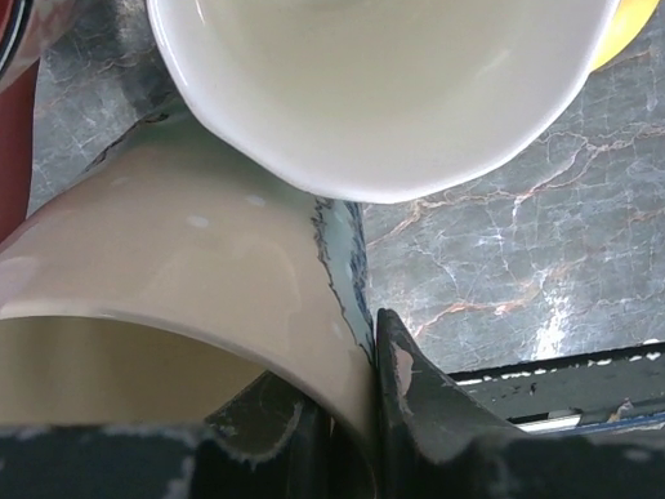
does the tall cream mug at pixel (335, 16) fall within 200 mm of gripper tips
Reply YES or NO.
YES

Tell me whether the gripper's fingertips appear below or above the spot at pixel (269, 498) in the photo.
above

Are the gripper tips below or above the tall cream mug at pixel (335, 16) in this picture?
below

